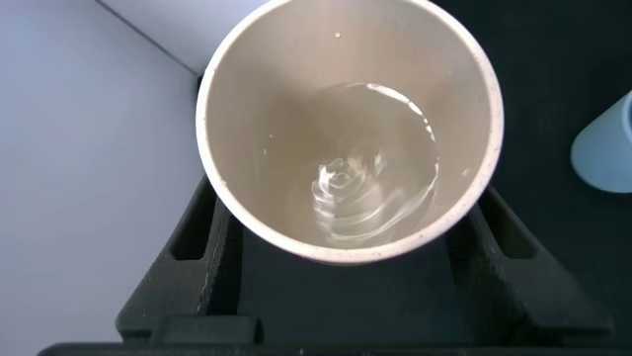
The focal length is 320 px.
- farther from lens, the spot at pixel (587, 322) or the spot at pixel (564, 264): The spot at pixel (564, 264).
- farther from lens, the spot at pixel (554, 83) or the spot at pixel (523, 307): The spot at pixel (554, 83).
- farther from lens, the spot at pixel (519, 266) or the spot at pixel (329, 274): The spot at pixel (329, 274).
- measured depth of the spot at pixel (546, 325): 0.06 m.
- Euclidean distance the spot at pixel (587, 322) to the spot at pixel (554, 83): 0.35 m.
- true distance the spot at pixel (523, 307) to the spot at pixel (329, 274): 0.30 m.
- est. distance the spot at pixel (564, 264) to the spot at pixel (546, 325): 0.29 m.
